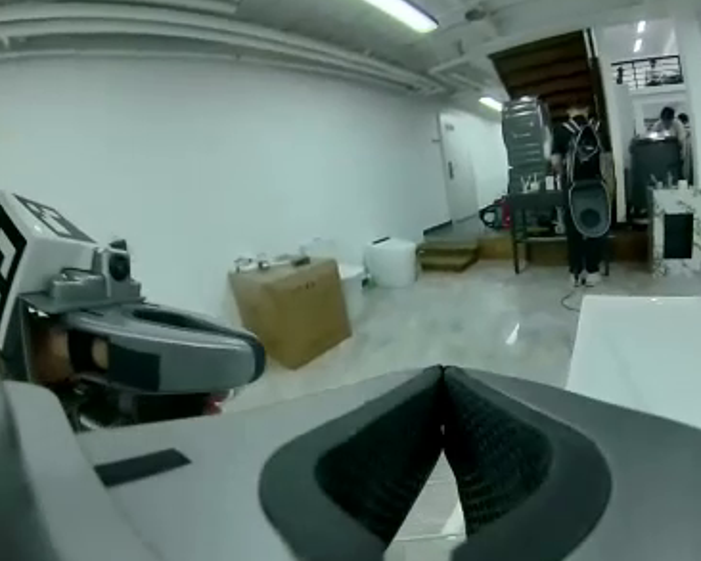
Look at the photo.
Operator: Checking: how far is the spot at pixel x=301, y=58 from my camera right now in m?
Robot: Around 2.49 meters.
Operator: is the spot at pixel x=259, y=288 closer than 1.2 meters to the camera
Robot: No
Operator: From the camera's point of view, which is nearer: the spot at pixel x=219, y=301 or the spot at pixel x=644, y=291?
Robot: The spot at pixel x=644, y=291 is in front.
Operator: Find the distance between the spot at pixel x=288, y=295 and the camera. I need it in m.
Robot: Roughly 2.04 meters from the viewpoint.
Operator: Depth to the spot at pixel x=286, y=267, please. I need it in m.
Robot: It's about 2.31 meters away.
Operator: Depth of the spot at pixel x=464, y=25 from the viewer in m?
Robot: I'd say 2.27 meters.
